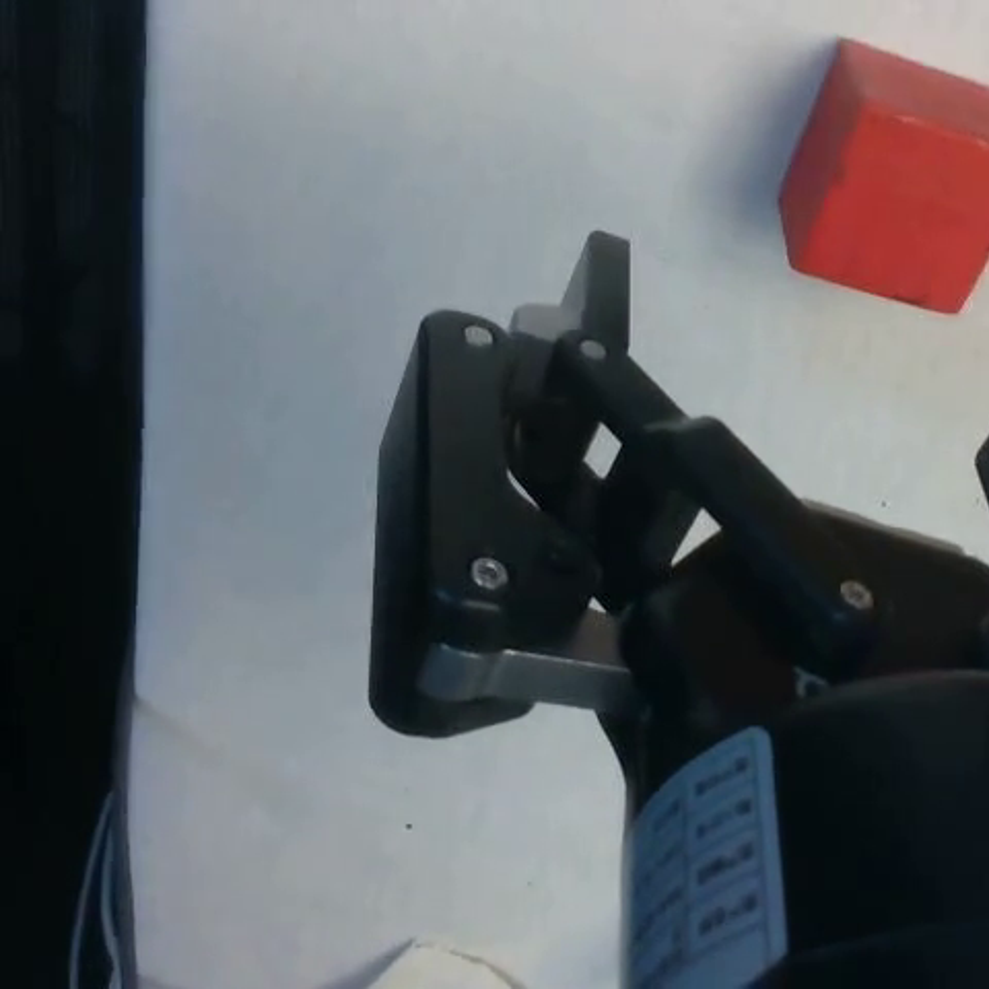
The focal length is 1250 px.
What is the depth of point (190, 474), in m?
0.449
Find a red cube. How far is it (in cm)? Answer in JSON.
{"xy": [907, 174], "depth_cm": 32.1}
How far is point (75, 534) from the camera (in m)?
0.462
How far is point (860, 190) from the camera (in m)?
0.324
